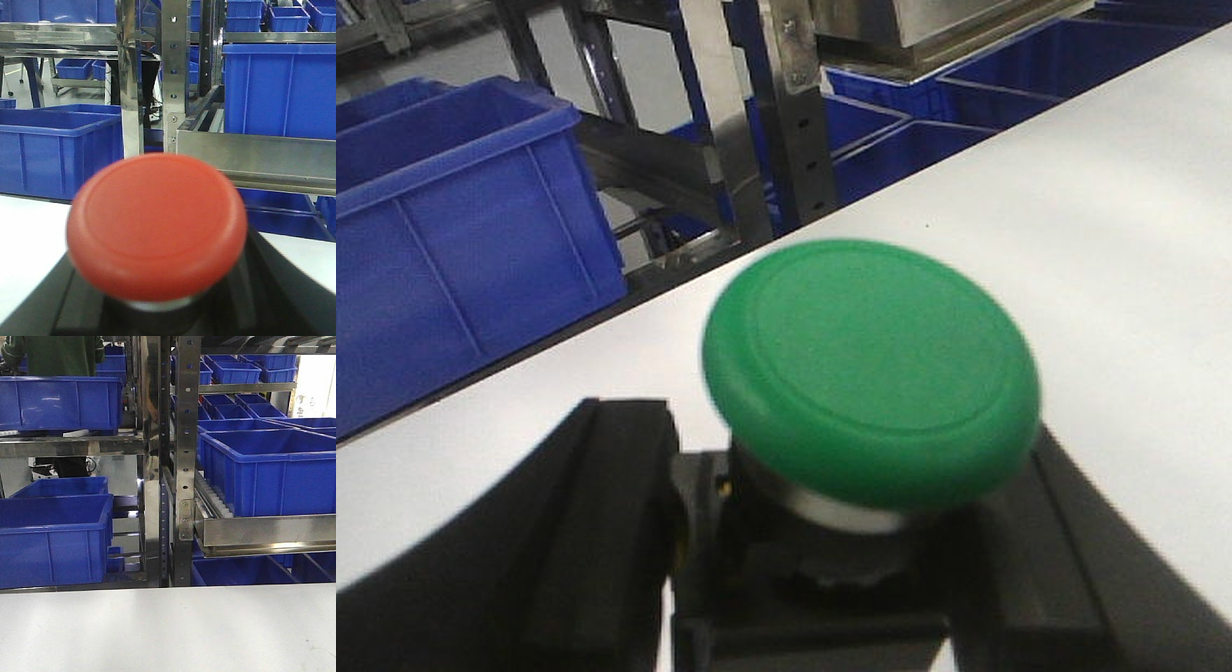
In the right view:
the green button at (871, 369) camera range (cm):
8.7
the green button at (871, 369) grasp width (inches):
1.5
